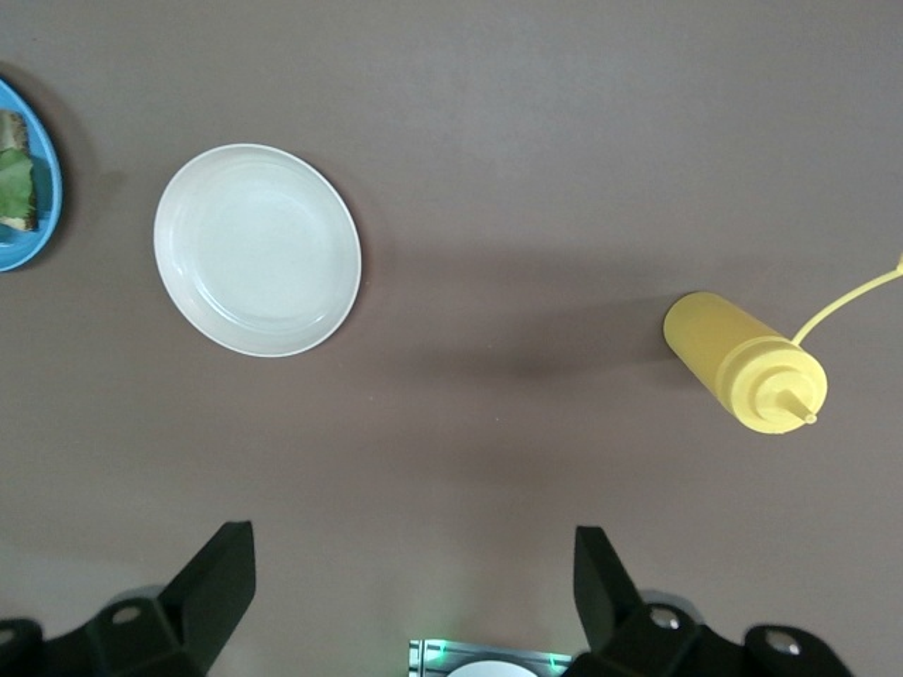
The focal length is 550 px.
[request] Am I to the right of the yellow squeeze bottle at x=759, y=374, meaning I should slide left? True or false?
[reply] False.
[request] Up or down in my own frame, to aim at the cream-white plate at x=256, y=236?
[reply] Up.
[request] What's the sideways correction so the jaws line up with the cream-white plate at x=256, y=236 in m?
[reply] Left by 0.176 m.
[request] Where does the yellow squeeze bottle at x=759, y=374 lie vertically with respect to the gripper's line of approach, according to the wrist camera in m?
[reply] Up by 0.014 m.
